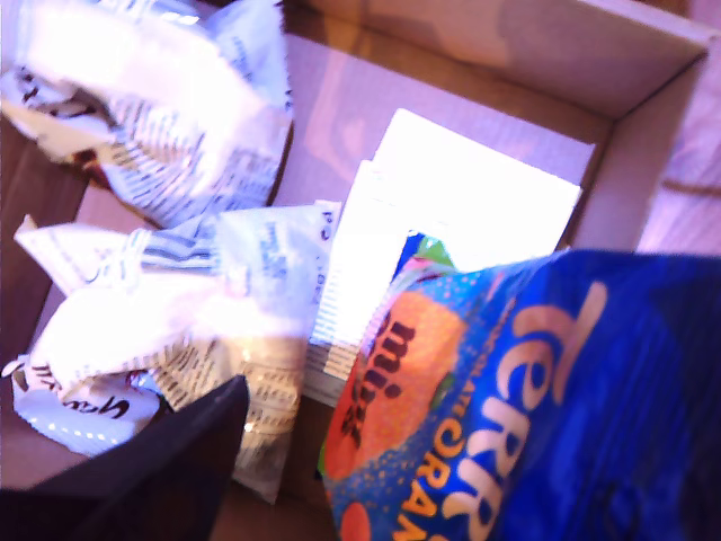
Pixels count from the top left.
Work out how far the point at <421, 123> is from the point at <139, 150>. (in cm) Approximately 11 centimeters.
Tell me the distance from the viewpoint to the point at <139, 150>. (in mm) 169 millimeters, roughly.
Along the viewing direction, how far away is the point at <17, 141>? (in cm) It's 18 centimeters away.
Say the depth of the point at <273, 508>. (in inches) Approximately 8 inches.
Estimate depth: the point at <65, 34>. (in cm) Around 15 centimeters.
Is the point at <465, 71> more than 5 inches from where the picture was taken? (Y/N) Y.
